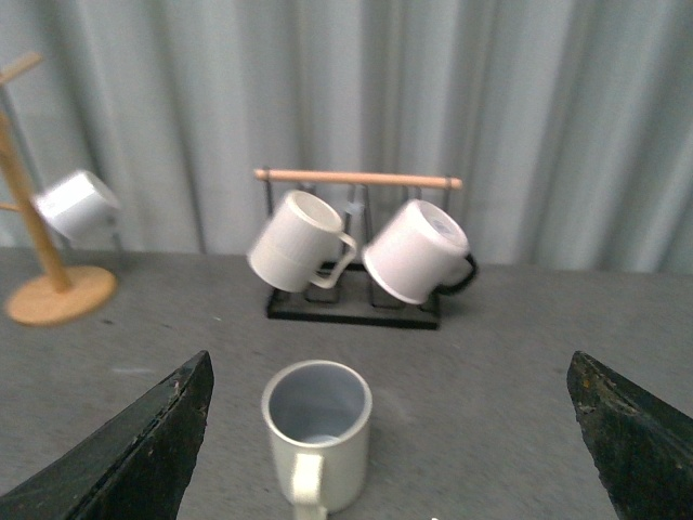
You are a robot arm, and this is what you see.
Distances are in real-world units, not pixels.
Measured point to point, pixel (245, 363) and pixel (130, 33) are seventeen inches apart.
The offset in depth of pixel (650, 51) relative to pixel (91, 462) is eighteen inches.
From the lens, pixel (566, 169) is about twenty-five inches away.
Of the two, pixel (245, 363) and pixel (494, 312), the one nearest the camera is pixel (245, 363).
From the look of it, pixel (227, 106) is twenty-three inches from the camera.
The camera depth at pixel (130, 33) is twenty-one inches.
